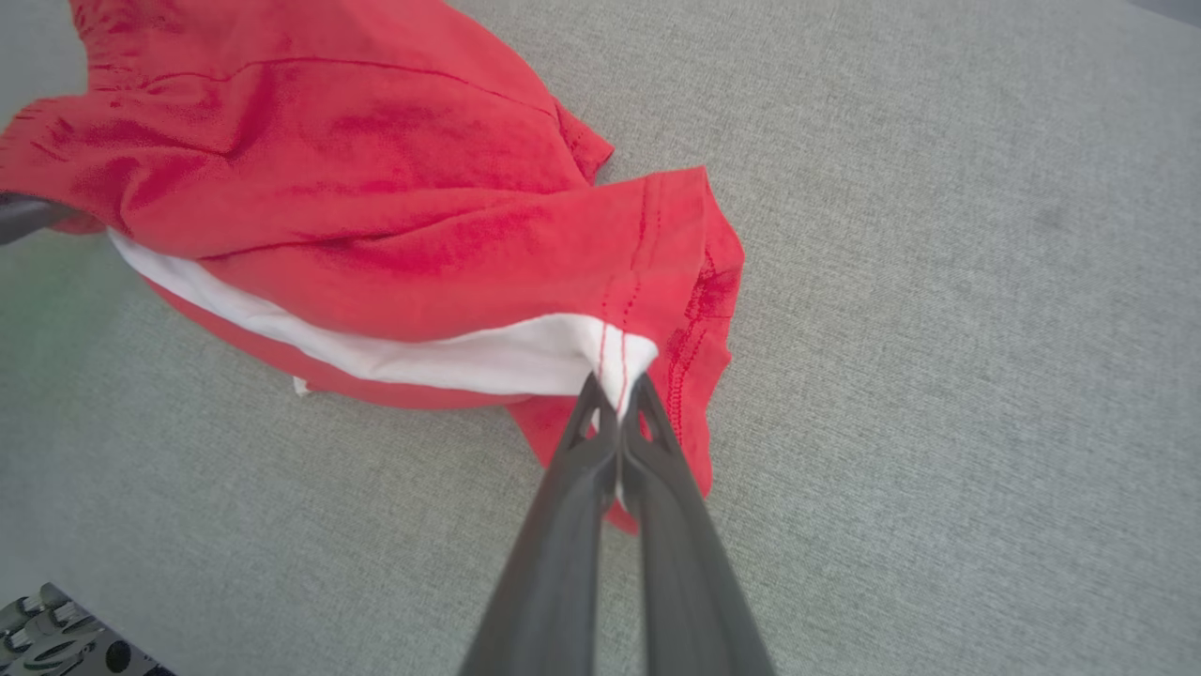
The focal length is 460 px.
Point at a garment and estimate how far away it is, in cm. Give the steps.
Location: (326, 161)
Endpoints: (310, 387), (502, 44)
Size in pixels = √((502 - 310)² + (387 - 44)²) = 393 px
True size ≈ 14.5 cm
Depth = focal length × true size / size in pixels = 460 × 14.5 / 393 = 17.0 cm
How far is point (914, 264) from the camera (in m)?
0.175
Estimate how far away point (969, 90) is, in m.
0.201
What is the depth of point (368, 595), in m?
0.164
